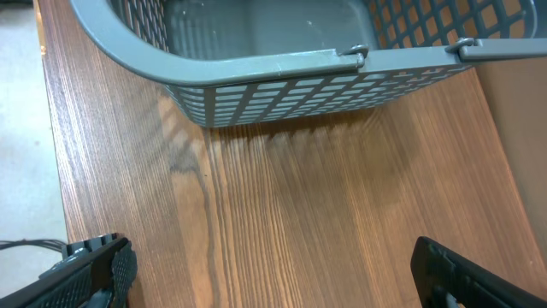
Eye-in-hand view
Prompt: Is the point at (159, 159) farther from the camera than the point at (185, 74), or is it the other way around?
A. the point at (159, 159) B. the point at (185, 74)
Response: A

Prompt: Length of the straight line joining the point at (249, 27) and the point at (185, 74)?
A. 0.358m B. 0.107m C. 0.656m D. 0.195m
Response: A

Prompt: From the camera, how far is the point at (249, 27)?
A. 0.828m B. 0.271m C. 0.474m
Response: C

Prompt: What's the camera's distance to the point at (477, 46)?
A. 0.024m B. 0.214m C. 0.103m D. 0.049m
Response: B

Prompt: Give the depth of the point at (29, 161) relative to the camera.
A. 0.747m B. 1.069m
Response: B

